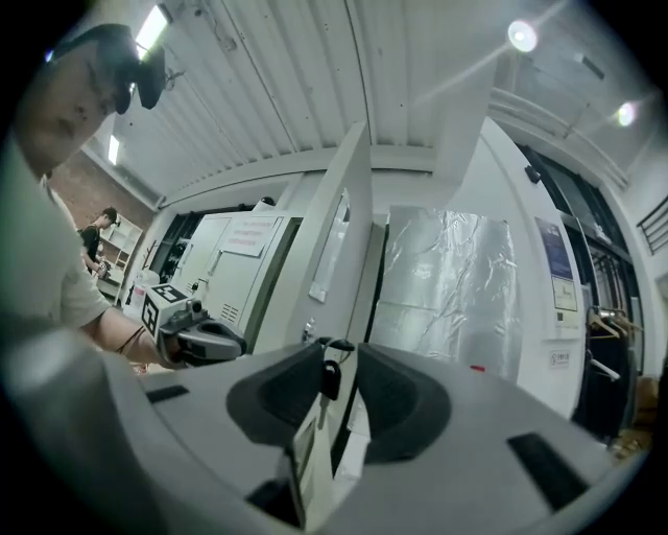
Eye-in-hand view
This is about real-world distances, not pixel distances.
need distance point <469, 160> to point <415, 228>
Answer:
34.4 inches
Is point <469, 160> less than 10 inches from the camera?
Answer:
No
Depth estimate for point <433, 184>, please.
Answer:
37.9 inches
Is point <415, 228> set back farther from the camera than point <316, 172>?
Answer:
No
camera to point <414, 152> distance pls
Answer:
38.4 inches
